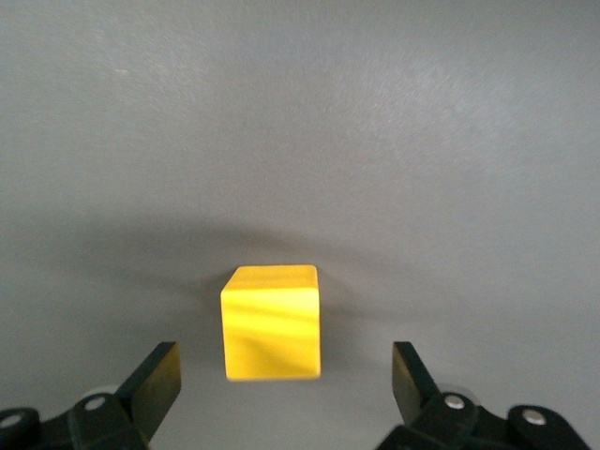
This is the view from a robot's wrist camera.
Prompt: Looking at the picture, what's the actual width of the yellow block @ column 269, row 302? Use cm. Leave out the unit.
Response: 4.7

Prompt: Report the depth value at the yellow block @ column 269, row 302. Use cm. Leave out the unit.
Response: 17.8

